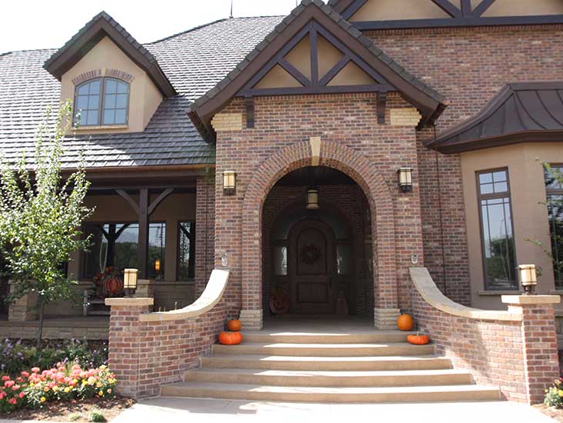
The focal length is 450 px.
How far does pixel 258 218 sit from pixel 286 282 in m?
3.92

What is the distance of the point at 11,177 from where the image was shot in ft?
26.6

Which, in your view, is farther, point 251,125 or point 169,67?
point 169,67

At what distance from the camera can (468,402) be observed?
19.5ft

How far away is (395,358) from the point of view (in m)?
6.83

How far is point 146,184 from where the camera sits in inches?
408

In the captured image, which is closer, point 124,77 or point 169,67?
point 124,77

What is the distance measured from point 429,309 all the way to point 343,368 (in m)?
1.77

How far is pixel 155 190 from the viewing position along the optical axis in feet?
36.3

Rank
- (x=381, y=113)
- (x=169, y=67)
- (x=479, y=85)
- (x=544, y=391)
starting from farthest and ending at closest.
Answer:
(x=169, y=67) > (x=479, y=85) > (x=381, y=113) > (x=544, y=391)

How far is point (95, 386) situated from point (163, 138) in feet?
20.5

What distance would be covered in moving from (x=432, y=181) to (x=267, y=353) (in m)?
5.13

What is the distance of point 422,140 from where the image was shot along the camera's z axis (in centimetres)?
980

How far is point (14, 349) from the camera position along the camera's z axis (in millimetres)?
7562

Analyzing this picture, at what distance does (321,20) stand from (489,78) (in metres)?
4.25

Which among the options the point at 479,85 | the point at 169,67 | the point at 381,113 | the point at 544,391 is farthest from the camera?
the point at 169,67

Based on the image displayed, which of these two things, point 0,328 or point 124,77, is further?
point 124,77

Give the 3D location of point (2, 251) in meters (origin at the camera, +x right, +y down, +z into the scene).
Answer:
(-4.93, 0.70, 7.83)

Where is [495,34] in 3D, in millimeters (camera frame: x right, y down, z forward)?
(4824, -3988, 10294)

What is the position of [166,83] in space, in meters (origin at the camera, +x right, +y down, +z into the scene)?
(-3.03, -3.36, 11.75)

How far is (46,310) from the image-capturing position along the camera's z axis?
11.4 m

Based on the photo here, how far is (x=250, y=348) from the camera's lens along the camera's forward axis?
709 cm

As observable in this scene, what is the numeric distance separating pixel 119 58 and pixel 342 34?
5.94 m
